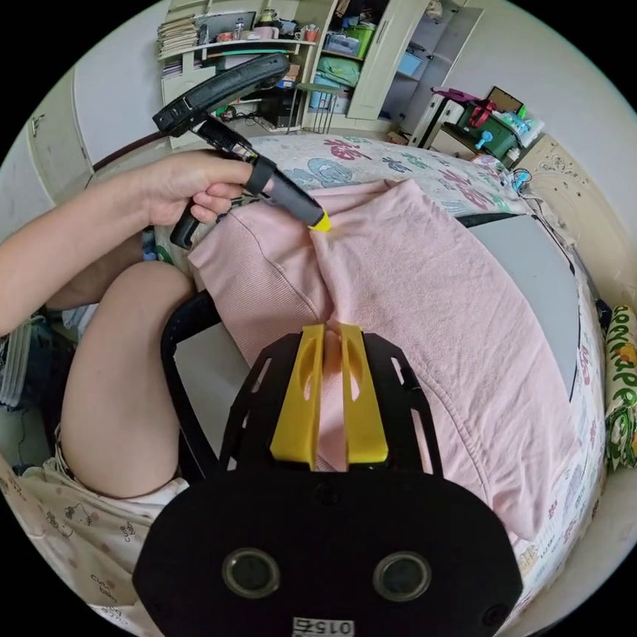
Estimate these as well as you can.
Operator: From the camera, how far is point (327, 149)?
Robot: Around 449mm.
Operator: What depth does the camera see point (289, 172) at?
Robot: Around 351mm.
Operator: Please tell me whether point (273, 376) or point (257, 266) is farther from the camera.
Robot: Point (257, 266).
